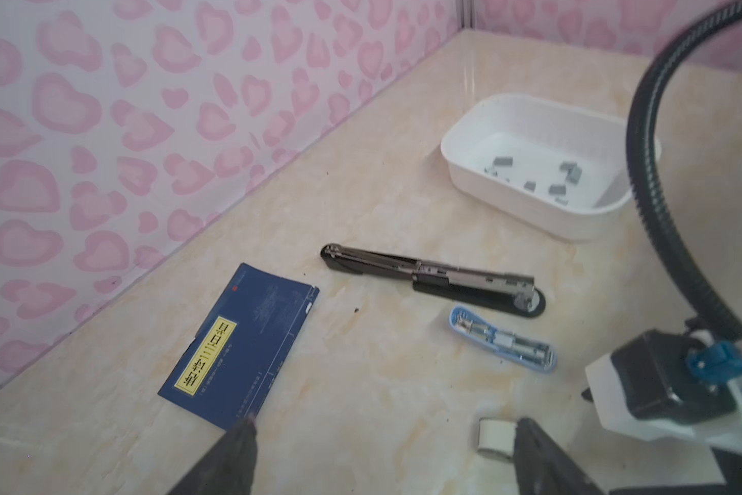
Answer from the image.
[request] If a wiper moved rightward across the whole photo, which would it pass later, the tape roll or the blue booklet?
[reply] the tape roll
[request] If the aim is to nudge the tape roll so it ends up further from the blue booklet, should the gripper contact the tape roll on its left or right side from the camera's perspective?
[reply] left
